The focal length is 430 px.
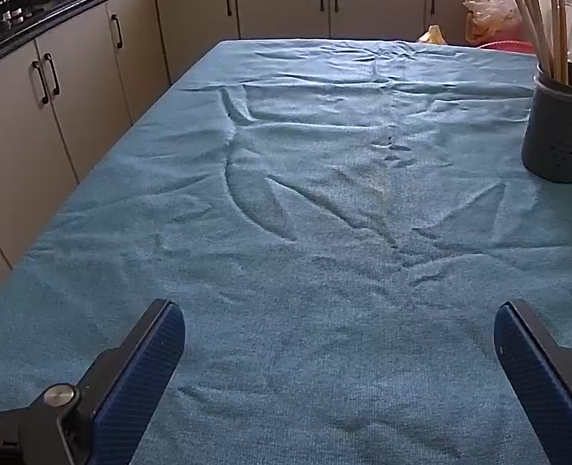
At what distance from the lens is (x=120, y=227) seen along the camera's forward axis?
347 millimetres

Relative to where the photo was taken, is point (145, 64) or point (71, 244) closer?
point (71, 244)

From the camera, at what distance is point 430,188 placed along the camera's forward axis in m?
0.361

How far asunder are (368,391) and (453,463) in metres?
0.062

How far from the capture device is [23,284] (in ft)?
0.986

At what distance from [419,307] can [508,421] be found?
0.314ft

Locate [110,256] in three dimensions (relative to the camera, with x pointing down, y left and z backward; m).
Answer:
(0.021, 0.139, -0.320)

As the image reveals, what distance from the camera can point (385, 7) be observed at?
1410mm

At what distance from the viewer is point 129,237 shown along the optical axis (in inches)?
13.27

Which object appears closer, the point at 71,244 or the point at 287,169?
the point at 71,244

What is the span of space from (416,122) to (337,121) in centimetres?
8.8

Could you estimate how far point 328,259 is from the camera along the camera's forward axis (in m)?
0.306

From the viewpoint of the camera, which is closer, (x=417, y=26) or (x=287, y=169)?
(x=287, y=169)

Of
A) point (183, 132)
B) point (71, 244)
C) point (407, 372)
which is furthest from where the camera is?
point (183, 132)

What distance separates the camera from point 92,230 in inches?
13.60

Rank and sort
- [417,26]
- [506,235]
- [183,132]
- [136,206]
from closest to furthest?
[506,235]
[136,206]
[183,132]
[417,26]

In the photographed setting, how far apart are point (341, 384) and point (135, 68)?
1.571m

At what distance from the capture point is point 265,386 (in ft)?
0.755

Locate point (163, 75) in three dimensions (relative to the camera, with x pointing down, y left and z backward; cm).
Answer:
(-66.1, 54.7, -173.1)

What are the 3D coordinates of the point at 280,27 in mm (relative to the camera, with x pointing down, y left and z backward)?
(-791, 37, -1542)

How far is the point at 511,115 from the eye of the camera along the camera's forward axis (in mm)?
452

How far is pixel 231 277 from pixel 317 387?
10.5cm

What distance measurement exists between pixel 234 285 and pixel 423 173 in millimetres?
203
